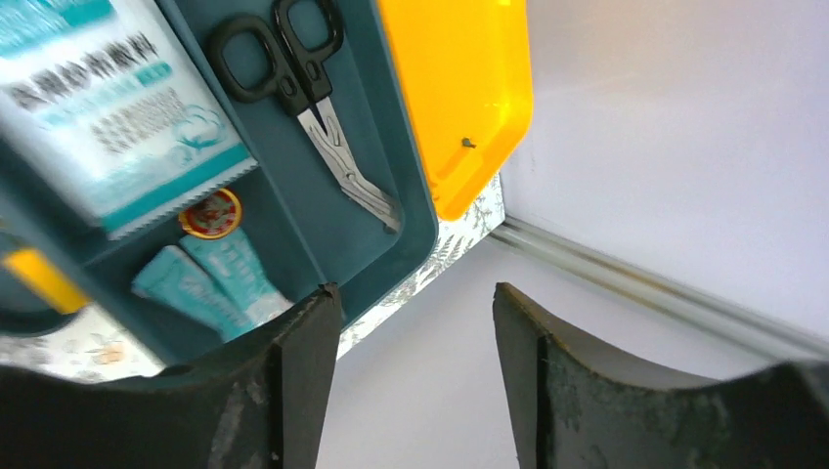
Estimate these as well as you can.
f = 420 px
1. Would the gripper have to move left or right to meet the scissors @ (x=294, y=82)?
left
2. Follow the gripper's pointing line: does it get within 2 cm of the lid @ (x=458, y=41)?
No.
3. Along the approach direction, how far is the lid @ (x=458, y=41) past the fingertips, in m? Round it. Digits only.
0.21
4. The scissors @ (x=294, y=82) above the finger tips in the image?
Yes.
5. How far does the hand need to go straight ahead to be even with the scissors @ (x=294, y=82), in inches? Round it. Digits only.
4
